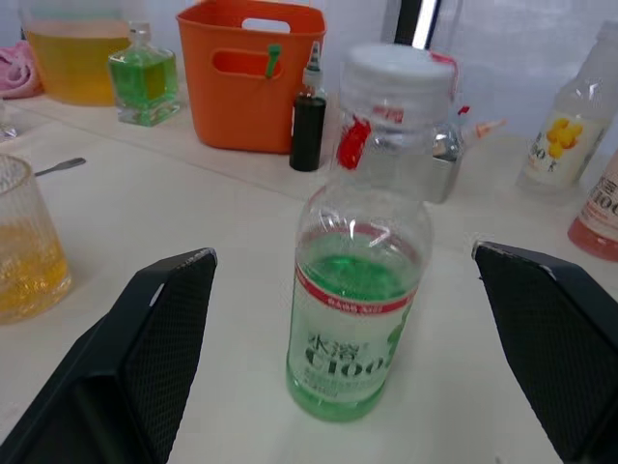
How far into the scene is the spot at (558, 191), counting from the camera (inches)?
Roughly 17.3 inches.
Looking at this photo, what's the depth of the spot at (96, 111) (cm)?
Roughly 56.1 centimeters.
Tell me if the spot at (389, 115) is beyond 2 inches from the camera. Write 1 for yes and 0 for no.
1
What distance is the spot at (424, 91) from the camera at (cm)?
Roughly 11.4 centimeters.
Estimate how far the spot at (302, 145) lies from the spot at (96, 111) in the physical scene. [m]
Roughly 0.339 meters.
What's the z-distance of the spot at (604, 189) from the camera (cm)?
Roughly 35.7 centimeters.
